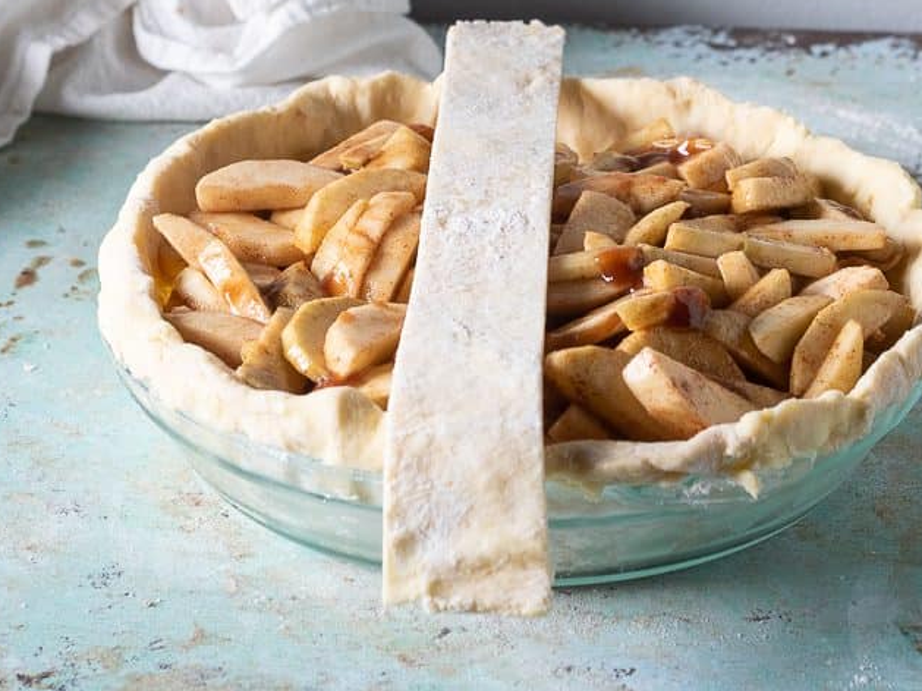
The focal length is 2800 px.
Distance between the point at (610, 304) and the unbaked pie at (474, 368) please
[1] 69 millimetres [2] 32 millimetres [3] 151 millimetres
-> 1
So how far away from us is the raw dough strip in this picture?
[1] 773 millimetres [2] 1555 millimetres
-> 1
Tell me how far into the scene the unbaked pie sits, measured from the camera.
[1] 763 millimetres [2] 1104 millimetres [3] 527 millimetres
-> 1
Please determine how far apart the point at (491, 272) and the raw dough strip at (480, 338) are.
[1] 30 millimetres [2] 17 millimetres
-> 1
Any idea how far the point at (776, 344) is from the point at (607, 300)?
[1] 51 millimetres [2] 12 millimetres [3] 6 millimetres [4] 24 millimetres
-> 1
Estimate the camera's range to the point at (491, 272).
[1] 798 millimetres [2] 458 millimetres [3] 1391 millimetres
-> 1
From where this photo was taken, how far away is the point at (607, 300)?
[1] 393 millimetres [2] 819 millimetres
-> 2
